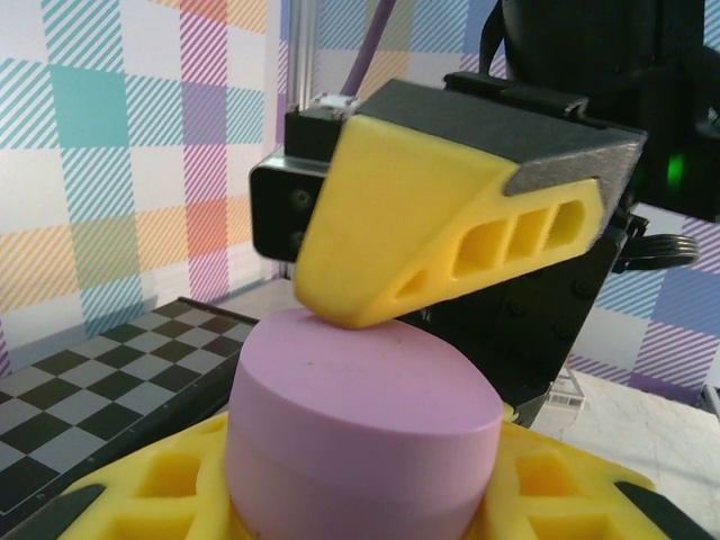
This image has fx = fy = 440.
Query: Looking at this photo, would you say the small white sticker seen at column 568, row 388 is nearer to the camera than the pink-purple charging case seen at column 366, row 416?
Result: No.
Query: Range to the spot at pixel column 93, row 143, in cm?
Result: 53.0 cm.
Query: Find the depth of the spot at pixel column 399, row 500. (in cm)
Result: 5.1 cm.
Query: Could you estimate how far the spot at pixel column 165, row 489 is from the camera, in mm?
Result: 68 mm.
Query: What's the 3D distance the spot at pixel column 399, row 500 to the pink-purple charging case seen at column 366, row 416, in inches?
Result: 0.4 in.
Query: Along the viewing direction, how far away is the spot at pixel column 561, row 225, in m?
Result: 0.092 m.
